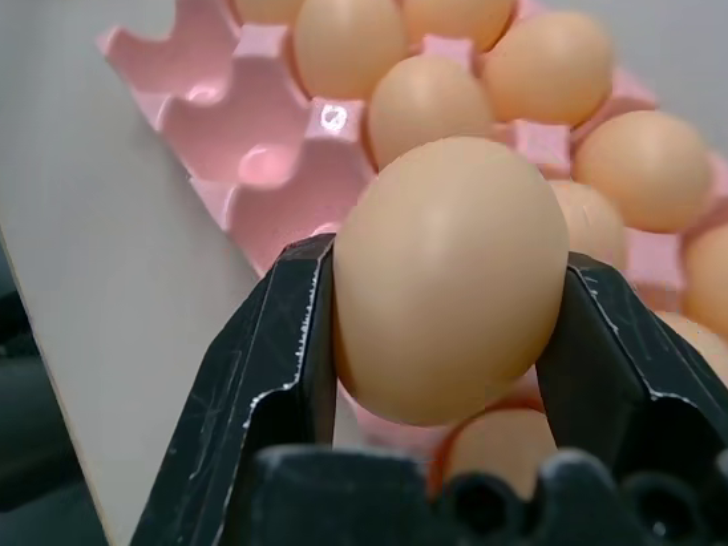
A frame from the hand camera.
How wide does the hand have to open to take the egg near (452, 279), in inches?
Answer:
1.3in
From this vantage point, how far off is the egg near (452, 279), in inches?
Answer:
2.8in
